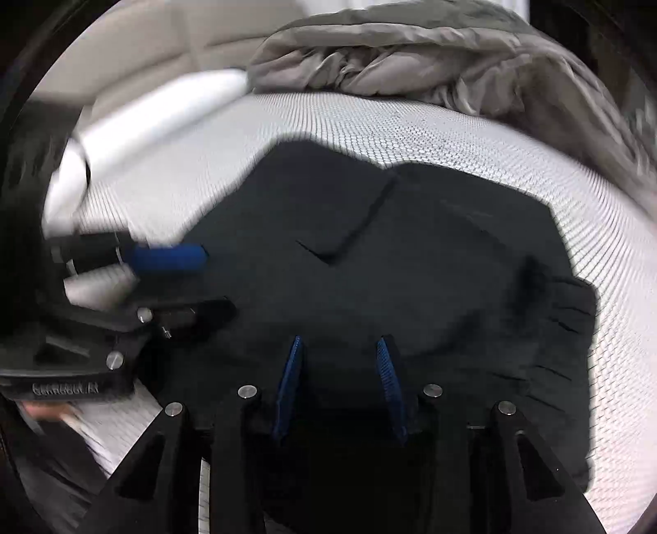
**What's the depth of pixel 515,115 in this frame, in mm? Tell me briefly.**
The z-distance from the camera to pixel 515,115 is 357 mm.

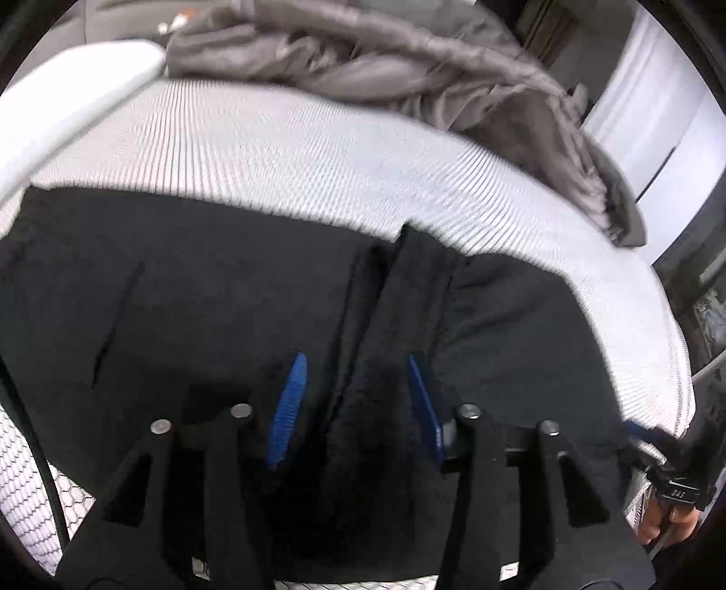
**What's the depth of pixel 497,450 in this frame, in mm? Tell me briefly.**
The z-distance from the camera to pixel 497,450 is 61 mm.

